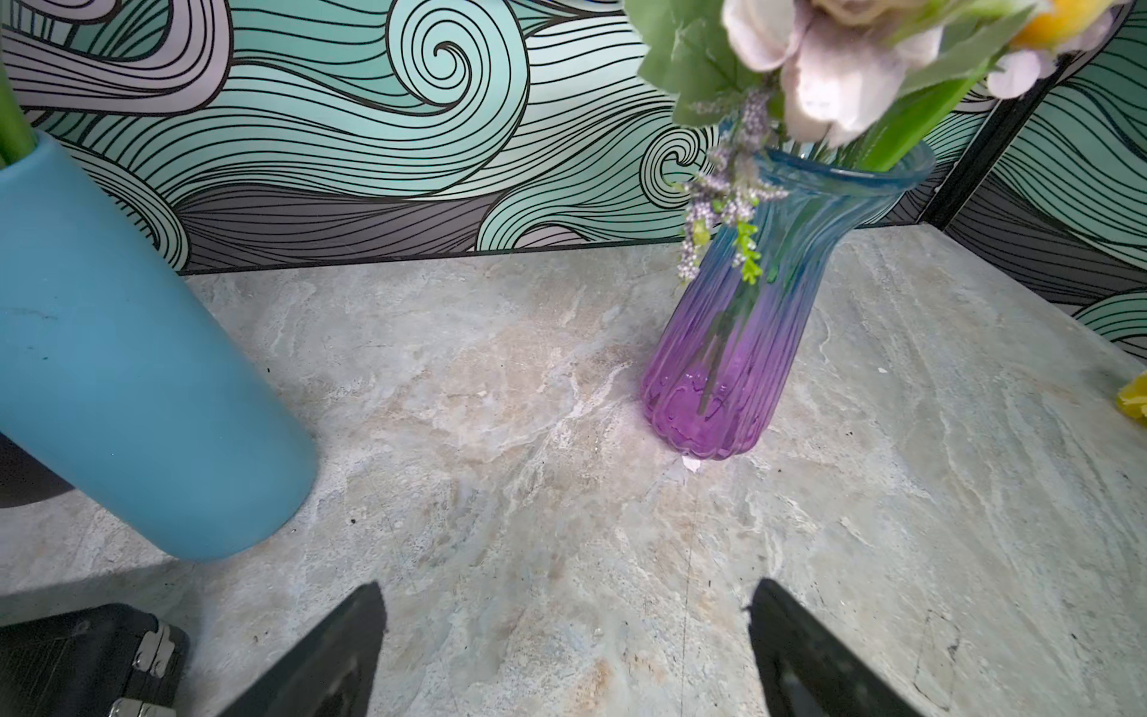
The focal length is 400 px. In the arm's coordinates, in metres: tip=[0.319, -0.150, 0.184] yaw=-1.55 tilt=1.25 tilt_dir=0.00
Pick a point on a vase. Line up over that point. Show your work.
Vase: pixel (720, 366)
Where the gripper would land: (549, 708)
Gap right in the image ≈ 0.107 m
Gap up in the image ≈ 0.158 m
Image right, in the arm's axes = (cos(yaw), sin(yaw)) = (cos(-1.55), sin(-1.55)) = (0.021, -1.000)
Image up, in the arm's axes = (-sin(yaw), cos(yaw)) = (1.000, 0.021)
Move = gap right × image right + gap up × image up = 0.107 × (0.021, -1.000) + 0.158 × (1.000, 0.021) = (0.160, -0.104) m
Goal = tip + move = (0.319, -0.150) + (0.160, -0.104) = (0.479, -0.254) m
Distance to move = √(0.160² + (-0.104)²) = 0.191 m
Lined up before the move (within 0.02 m)? 0.191 ≥ 0.02, so no
